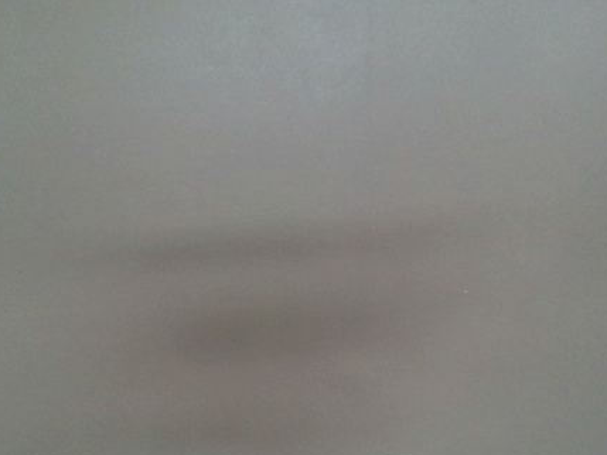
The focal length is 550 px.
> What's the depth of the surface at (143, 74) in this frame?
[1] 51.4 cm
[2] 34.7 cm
[1]
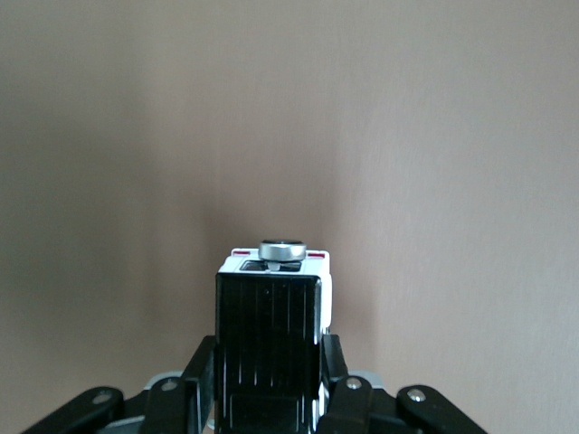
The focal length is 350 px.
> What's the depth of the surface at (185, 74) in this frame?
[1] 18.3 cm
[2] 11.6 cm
[1]
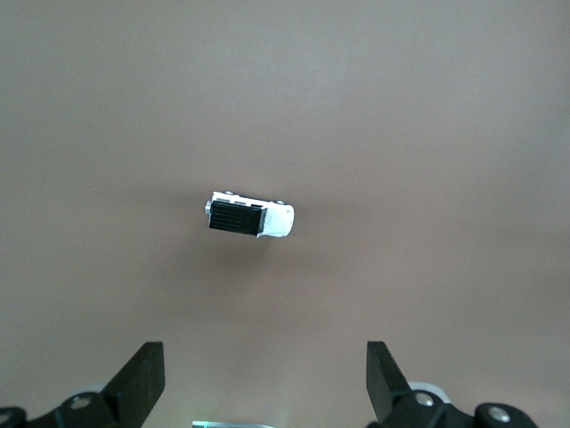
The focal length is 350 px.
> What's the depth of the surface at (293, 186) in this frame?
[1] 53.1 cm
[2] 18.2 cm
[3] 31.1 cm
[1]
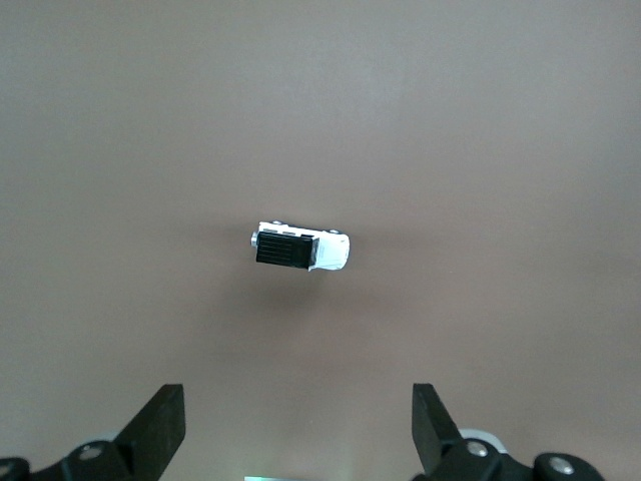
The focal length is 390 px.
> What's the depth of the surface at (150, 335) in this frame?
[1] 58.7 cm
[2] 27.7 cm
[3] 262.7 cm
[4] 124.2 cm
[1]
